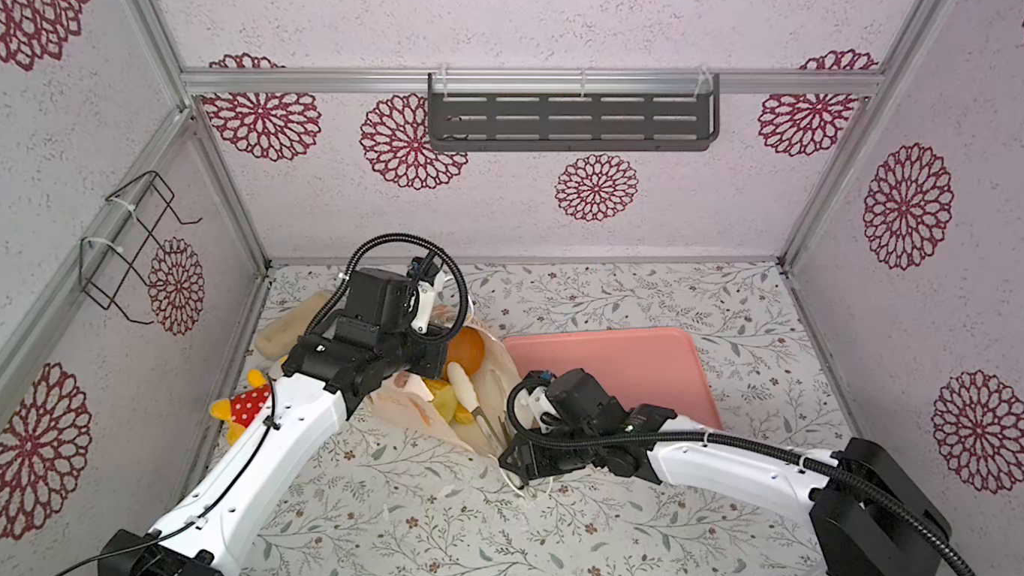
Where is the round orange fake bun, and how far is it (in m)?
(465, 348), 0.932 m
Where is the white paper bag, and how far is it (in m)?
(500, 380), 0.959 m
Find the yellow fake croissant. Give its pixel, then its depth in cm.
(441, 395), 88.1 cm
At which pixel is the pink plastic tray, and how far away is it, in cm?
(667, 372), 105.9 cm
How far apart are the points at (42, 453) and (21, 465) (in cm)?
3.3
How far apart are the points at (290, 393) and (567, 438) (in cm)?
36.4
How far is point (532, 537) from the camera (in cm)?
86.7
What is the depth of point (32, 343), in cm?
63.4
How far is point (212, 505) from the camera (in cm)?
43.6
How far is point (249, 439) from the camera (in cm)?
48.3
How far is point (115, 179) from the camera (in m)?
0.82
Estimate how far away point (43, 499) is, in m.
0.69
